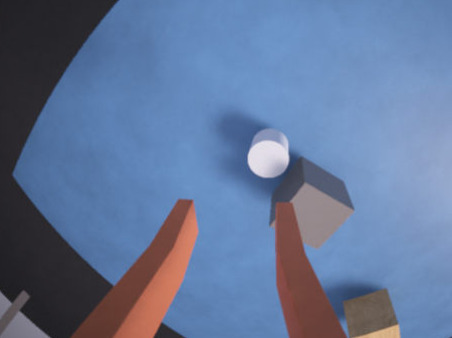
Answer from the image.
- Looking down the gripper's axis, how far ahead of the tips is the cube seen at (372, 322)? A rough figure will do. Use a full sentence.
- Looking down the gripper's axis, the fingertips are behind the cube seen at (372, 322) by 0.06 m.
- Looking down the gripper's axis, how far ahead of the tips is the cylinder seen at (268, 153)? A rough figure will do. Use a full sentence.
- Looking down the gripper's axis, the fingertips are behind the cylinder seen at (268, 153) by 0.09 m.
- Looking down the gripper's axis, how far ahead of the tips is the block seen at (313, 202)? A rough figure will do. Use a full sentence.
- Looking down the gripper's axis, the fingertips are behind the block seen at (313, 202) by 0.07 m.
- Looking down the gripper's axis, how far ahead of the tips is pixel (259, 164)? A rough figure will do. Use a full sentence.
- Looking down the gripper's axis, the fingertips are behind pixel (259, 164) by 0.09 m.
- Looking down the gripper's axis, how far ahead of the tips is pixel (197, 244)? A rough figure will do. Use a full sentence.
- Looking down the gripper's axis, the fingertips are behind pixel (197, 244) by 0.12 m.
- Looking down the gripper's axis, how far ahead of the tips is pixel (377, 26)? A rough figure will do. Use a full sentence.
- Looking down the gripper's axis, the fingertips are behind pixel (377, 26) by 0.11 m.
